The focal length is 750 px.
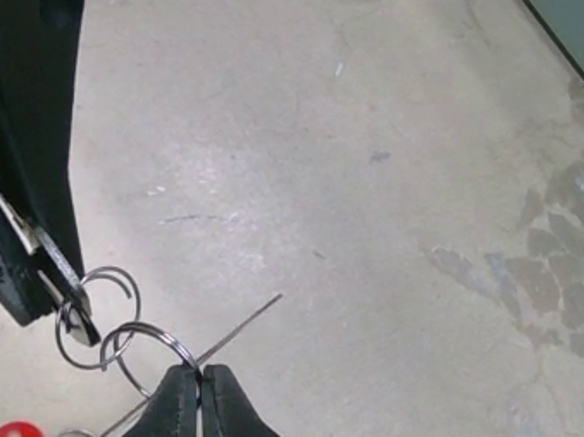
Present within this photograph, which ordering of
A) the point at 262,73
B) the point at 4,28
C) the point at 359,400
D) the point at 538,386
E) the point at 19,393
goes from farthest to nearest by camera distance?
the point at 262,73
the point at 538,386
the point at 359,400
the point at 19,393
the point at 4,28

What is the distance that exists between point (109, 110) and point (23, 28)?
266mm

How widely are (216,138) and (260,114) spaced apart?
0.03 metres

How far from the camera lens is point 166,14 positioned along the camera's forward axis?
0.38m

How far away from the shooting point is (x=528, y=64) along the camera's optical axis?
420mm

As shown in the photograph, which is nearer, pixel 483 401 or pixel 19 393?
pixel 19 393

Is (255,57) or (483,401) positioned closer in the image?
(483,401)

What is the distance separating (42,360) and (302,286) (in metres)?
0.12

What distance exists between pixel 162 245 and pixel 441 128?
0.16m

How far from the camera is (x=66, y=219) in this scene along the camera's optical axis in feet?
0.44

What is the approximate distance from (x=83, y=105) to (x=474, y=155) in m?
0.20

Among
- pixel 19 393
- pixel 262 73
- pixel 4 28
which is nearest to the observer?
pixel 4 28

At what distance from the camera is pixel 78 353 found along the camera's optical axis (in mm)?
303

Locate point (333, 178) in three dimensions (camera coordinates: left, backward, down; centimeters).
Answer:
(-1.9, -36.4, -1.9)

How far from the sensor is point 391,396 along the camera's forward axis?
325mm

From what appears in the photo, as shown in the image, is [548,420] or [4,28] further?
[548,420]

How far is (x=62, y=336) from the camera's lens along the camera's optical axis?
305mm

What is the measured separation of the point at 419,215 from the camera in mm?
365

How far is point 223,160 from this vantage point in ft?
1.17

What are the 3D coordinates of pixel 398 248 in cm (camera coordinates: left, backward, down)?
(-4.8, -35.6, 1.4)

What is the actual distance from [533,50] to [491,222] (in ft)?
0.37

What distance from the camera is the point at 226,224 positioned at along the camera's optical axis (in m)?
0.34

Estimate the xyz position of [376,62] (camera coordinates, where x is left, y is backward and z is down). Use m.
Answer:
(-0.043, -0.399, -0.082)
